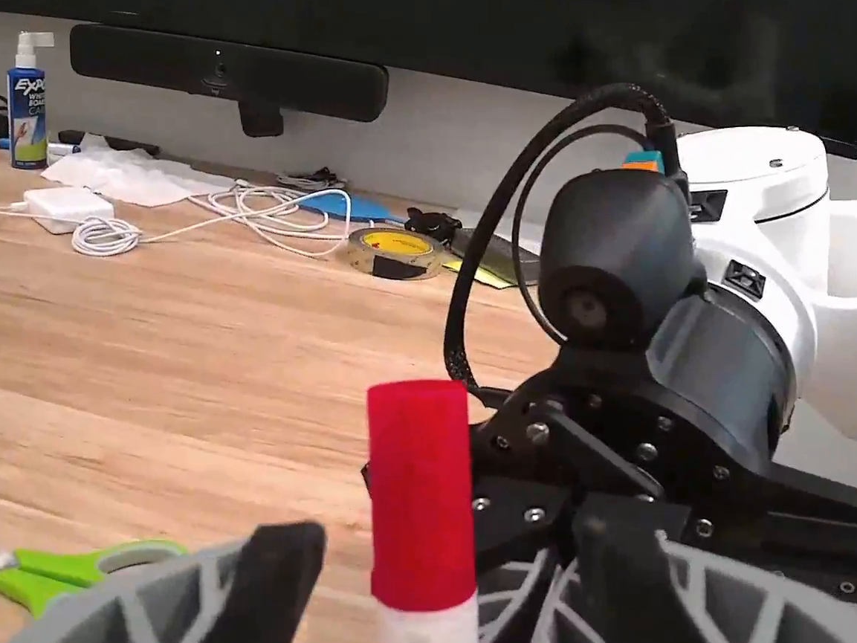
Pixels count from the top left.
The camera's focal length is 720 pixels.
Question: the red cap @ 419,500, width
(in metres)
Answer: 0.015 metres

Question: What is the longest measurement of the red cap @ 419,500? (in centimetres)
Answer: 3.5 centimetres

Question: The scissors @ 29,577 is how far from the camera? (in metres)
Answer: 0.321 metres

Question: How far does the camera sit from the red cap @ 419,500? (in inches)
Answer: 4.2 inches

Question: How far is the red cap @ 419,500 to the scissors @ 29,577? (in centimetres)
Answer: 30.5 centimetres

